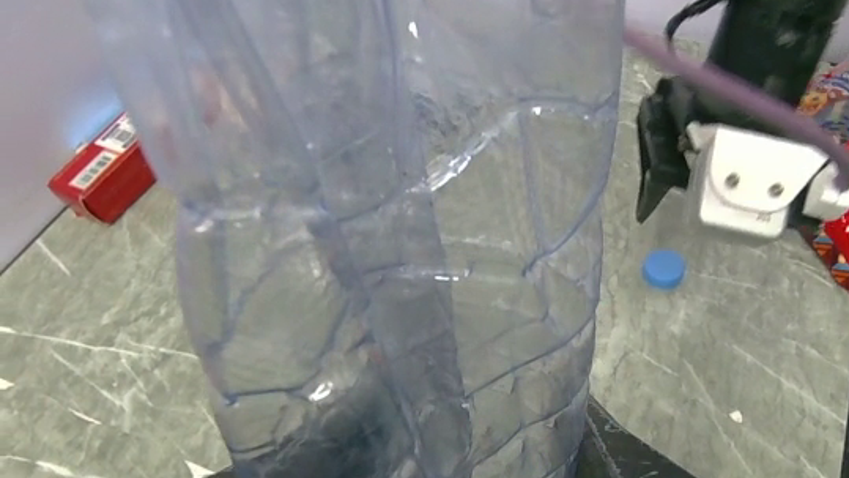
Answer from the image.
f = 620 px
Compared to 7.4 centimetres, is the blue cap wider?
no
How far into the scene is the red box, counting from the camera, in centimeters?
approx. 55.4 centimetres
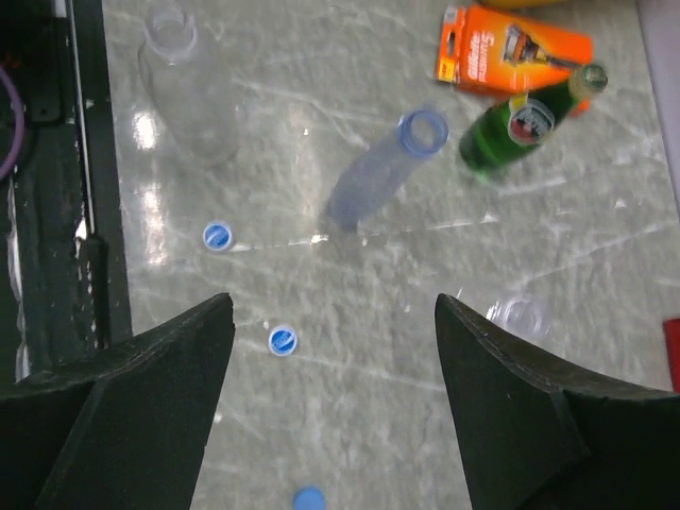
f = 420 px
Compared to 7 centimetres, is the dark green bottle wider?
no
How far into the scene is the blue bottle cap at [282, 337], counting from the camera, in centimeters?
approx. 44.9 centimetres
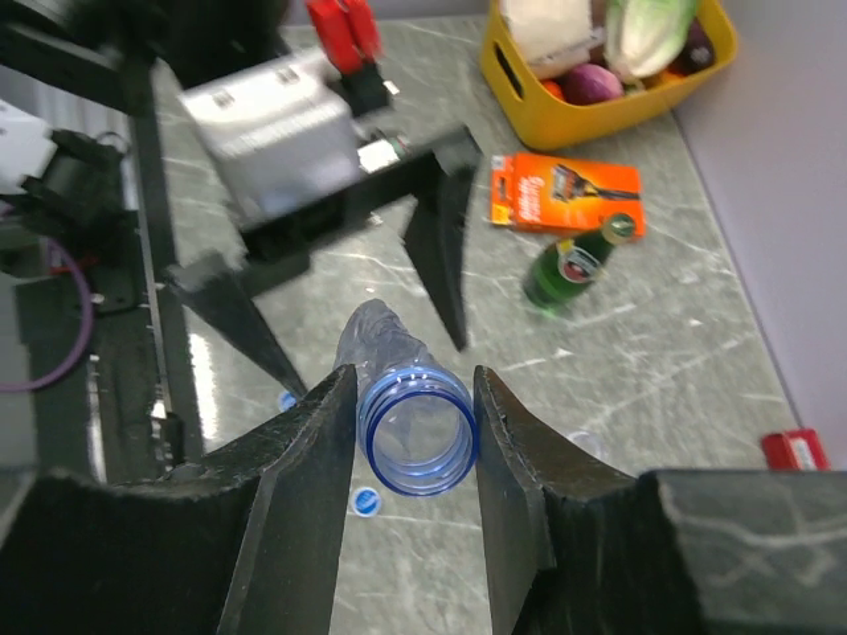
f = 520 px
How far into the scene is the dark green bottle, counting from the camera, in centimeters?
approx. 54.3 centimetres
